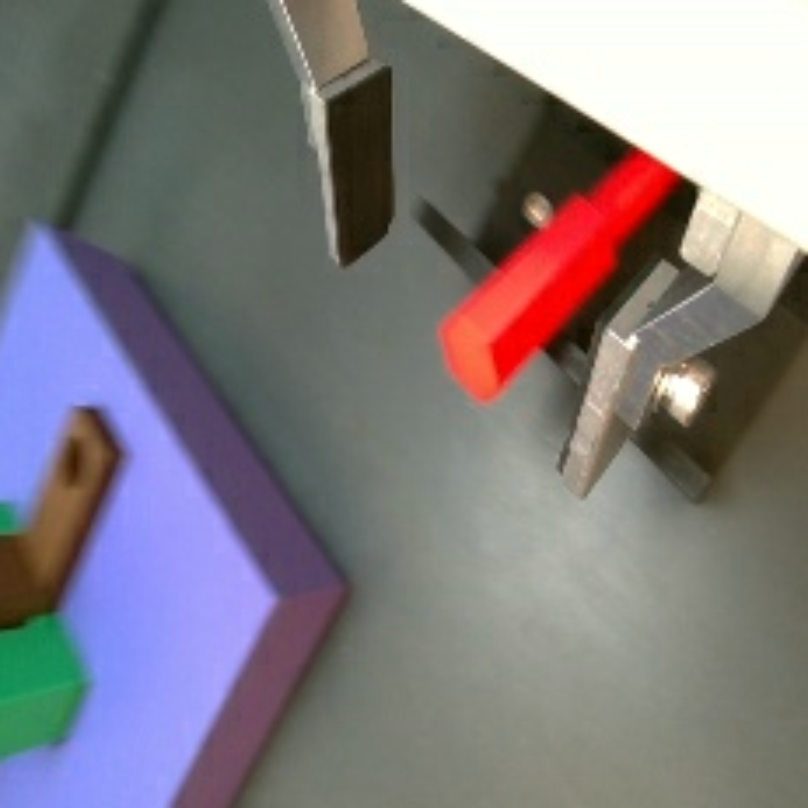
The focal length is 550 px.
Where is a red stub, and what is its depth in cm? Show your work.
Pixel: (564, 264)
Edge pixels: (530, 242), (587, 298)
Apparent size = sqrt((587 - 530)^2 + (298 - 242)^2) = 80 px
True size: about 2.2 cm
Distance = focal length * true size / apparent size = 550 * 2.2 / 80 = 15.1 cm
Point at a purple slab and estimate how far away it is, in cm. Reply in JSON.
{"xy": [201, 596], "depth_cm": 22.7}
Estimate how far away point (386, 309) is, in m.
0.261
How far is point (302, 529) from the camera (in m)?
0.263
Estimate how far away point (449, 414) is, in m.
0.242
